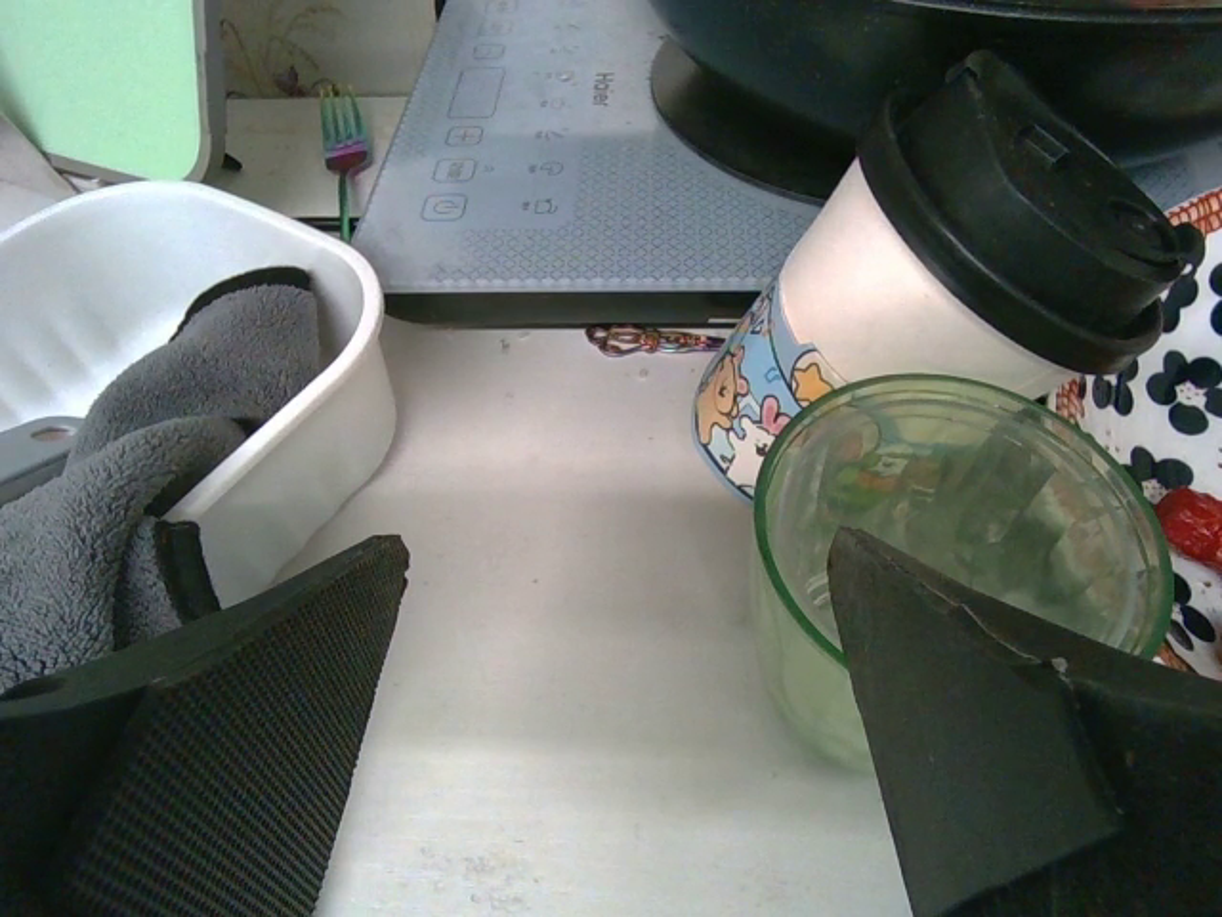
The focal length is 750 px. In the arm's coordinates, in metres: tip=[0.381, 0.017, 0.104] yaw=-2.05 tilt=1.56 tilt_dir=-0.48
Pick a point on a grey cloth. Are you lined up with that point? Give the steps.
Grey cloth: at (90, 587)
Spot straight below the gripper: (615, 723)
Gap right in the image ≈ -0.105 m
Gap up in the image ≈ -0.002 m
Image right, in the arm's axes = (cos(yaw), sin(yaw)) = (cos(-2.05), sin(-2.05)) = (-0.461, -0.887)
Image up, in the arm's axes = (-sin(yaw), cos(yaw)) = (0.887, -0.461)
Move = gap right × image right + gap up × image up = -0.105 × (-0.461, -0.887) + (-0.002) × (0.887, -0.461) = (0.047, 0.094) m
New position = tip + move = (0.381, 0.017) + (0.047, 0.094) = (0.428, 0.111) m
Distance to move = √(0.047² + 0.094²) = 0.105 m
Lined up (within 0.02 m)? 0.105 ≥ 0.02, so no
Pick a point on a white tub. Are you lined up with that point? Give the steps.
White tub: at (104, 272)
Spot straight below the gripper: (615, 723)
Gap right in the image ≈ -0.202 m
Gap up in the image ≈ 0.168 m
Image right, in the arm's axes = (cos(yaw), sin(yaw)) = (cos(-2.05), sin(-2.05)) = (-0.461, -0.887)
Image up, in the arm's axes = (-sin(yaw), cos(yaw)) = (0.887, -0.461)
Move = gap right × image right + gap up × image up = -0.202 × (-0.461, -0.887) + 0.168 × (0.887, -0.461) = (0.242, 0.102) m
New position = tip + move = (0.381, 0.017) + (0.242, 0.102) = (0.623, 0.119) m
Distance to move = √(0.242² + 0.102²) = 0.263 m
Lined up (within 0.02 m)? 0.263 ≥ 0.02, so no
